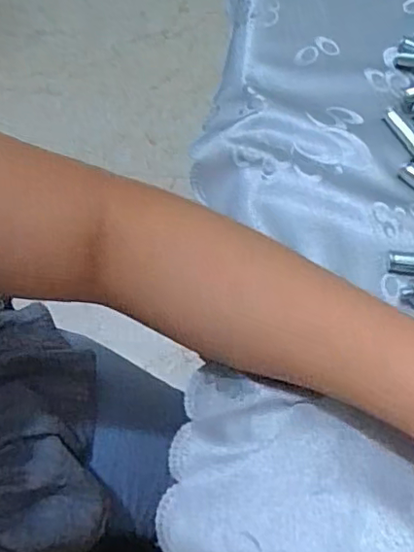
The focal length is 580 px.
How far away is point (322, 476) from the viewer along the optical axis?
307mm

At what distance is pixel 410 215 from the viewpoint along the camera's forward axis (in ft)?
1.17

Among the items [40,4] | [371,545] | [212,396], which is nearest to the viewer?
[371,545]

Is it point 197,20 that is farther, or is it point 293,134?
point 197,20

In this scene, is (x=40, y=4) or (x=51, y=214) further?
(x=40, y=4)

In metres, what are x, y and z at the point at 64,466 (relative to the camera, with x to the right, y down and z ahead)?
(-0.103, 0.137, 0.445)

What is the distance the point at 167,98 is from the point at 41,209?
104.7 centimetres

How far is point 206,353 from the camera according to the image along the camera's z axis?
12.42 inches

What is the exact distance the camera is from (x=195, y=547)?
0.967 feet

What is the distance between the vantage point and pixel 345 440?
0.31 metres

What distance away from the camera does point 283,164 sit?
365 millimetres

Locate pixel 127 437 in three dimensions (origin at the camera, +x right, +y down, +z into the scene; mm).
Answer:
(-68, 138, 525)

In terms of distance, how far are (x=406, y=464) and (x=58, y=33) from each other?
133.0cm

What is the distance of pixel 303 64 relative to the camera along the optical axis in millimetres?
404

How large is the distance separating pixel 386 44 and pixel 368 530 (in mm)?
323

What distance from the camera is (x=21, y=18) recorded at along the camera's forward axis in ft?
4.52

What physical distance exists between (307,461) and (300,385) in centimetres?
4.1

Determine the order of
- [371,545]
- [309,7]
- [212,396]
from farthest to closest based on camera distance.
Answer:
[309,7], [212,396], [371,545]

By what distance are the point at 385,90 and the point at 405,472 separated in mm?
251

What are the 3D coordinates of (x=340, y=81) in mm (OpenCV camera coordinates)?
(97, -141, 401)

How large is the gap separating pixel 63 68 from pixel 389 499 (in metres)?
1.23

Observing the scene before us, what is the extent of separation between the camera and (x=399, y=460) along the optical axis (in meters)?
0.31
